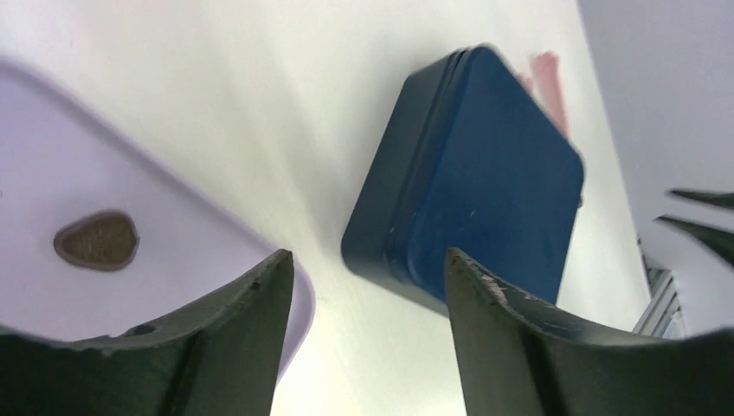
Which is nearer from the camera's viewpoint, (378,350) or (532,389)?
(532,389)

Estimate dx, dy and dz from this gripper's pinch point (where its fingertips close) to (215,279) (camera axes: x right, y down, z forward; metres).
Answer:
(-0.091, 0.023, 0.070)

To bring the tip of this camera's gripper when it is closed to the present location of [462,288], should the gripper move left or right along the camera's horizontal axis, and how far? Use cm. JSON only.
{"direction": "right", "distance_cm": 3.0}

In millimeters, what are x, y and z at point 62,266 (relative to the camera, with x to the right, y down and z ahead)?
(-151, 28, 180)

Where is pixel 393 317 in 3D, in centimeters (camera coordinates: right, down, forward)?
(1.6, 8.5, 29.5)

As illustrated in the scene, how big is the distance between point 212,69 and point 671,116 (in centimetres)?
62.8

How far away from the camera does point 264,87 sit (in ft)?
0.80

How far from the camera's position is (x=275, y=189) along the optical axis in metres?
0.24

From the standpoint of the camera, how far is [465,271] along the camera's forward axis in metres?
0.12

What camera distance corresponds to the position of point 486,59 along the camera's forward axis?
0.27m

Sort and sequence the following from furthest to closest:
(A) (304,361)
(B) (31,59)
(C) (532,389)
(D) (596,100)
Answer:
(D) (596,100) > (A) (304,361) > (B) (31,59) > (C) (532,389)

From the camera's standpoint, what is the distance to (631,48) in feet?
1.79

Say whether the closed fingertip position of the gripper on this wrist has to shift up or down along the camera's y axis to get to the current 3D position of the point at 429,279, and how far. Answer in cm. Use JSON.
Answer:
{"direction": "down", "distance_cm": 2.5}

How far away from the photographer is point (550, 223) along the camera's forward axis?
314 millimetres

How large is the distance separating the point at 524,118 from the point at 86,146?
0.955 feet

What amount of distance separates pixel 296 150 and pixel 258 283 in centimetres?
16.4

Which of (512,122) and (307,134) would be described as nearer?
(307,134)

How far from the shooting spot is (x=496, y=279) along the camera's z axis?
0.351 feet

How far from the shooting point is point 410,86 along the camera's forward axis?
0.30m

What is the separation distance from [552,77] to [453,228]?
27.5 centimetres

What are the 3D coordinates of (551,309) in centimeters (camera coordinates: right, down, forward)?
(4.2, 2.4, 8.7)

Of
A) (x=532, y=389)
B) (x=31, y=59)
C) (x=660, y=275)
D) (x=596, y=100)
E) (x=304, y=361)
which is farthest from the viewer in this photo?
(x=660, y=275)

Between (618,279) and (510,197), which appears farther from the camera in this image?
(618,279)

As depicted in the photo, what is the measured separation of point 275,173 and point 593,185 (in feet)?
1.43

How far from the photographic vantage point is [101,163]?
19.1 cm

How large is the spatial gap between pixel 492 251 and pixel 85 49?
27.0 cm

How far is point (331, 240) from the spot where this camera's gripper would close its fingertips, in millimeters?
120
